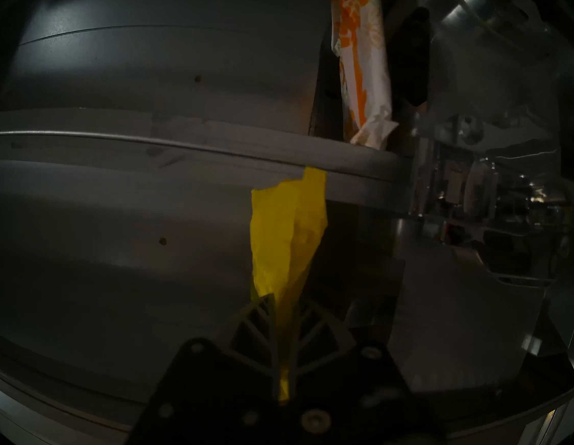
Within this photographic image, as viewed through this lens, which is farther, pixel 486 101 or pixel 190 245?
pixel 190 245

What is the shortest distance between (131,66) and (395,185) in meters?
0.205

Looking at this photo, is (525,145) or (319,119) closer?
(525,145)

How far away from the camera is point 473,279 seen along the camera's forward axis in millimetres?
104

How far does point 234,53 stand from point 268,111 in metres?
0.052

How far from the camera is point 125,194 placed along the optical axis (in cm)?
17.1

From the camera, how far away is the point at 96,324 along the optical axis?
0.171m

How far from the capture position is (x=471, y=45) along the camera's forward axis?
95 millimetres

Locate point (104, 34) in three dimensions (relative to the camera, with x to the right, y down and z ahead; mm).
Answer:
(-148, -155, 163)

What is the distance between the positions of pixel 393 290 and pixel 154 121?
12.1 cm

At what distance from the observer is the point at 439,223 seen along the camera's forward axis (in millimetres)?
87

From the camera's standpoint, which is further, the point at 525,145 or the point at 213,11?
the point at 213,11

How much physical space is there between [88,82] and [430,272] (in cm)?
26.2

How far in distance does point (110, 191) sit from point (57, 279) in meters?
0.087

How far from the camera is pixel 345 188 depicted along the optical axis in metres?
0.103

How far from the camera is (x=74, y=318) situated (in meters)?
0.169

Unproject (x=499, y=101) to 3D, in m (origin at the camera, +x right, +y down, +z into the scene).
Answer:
(0.099, -0.057, 0.098)

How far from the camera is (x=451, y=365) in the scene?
0.104m

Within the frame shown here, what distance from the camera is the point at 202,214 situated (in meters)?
0.177

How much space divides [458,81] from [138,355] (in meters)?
0.265

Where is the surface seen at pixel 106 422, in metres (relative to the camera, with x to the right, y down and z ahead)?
(-0.071, 0.078, 0.074)
